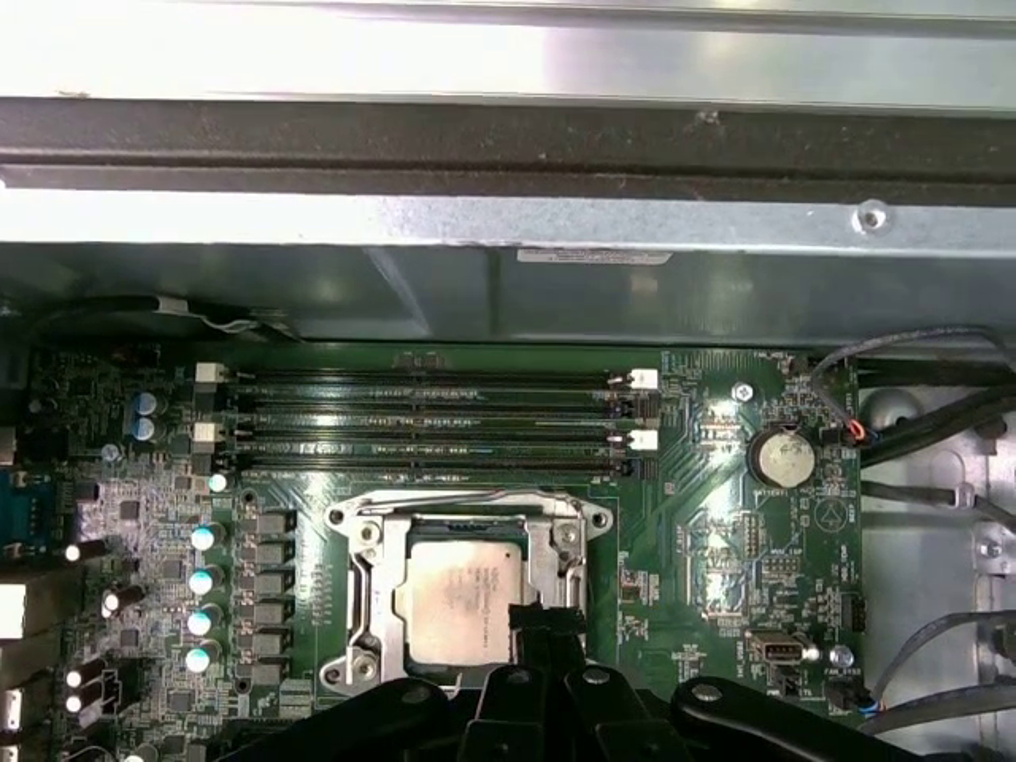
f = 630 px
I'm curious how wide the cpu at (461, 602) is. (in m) It's about 0.041m across.
